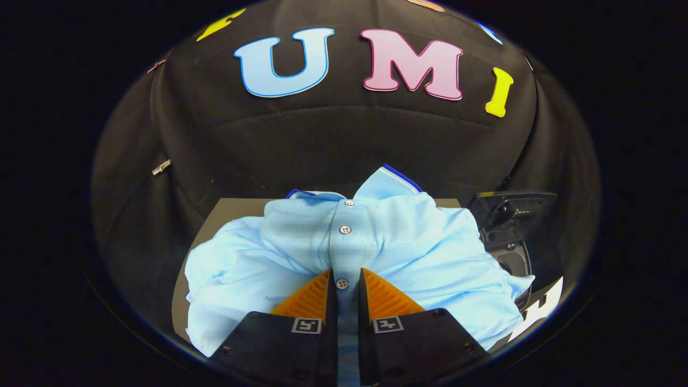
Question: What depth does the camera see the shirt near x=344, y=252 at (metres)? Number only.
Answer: 0.151

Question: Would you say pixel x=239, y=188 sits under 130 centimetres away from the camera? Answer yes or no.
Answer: Yes.

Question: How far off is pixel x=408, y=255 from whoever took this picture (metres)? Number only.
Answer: 0.152

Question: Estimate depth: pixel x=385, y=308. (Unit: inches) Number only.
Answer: 3.3

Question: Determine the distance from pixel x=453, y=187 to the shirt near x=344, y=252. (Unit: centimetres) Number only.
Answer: 81.8

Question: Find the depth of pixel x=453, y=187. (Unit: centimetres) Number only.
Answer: 76.0

